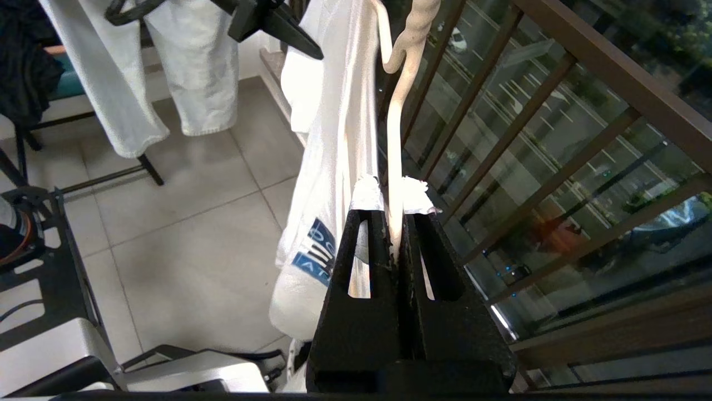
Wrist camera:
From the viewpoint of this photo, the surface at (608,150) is 22.3 in away.
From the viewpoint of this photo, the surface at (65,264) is 18.6 in away.
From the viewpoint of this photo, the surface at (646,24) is 19.0 in away.
